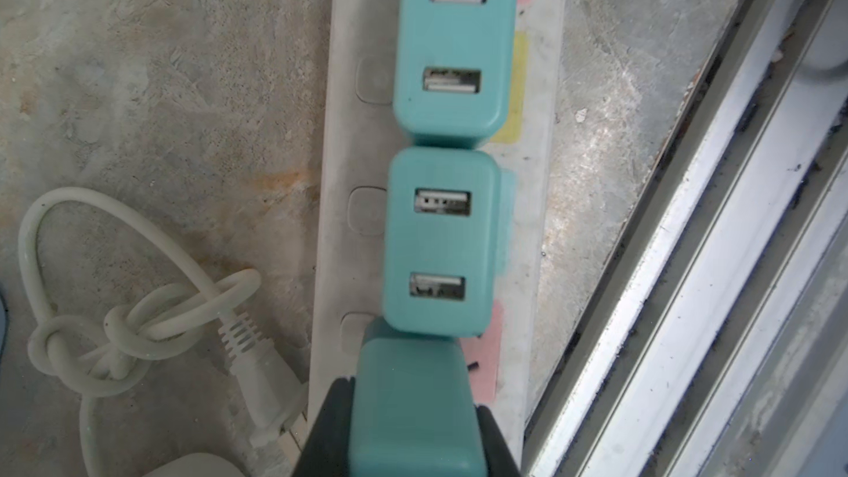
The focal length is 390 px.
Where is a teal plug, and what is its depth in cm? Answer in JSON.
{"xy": [417, 455], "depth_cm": 7.0}
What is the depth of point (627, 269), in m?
0.16
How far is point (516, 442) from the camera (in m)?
0.14
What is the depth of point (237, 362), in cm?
15.3
